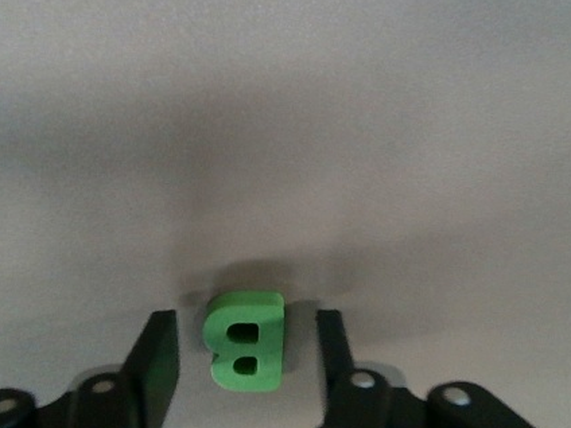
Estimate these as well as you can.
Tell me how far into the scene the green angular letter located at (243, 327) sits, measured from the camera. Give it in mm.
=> 159
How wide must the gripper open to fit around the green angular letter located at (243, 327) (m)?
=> 0.023
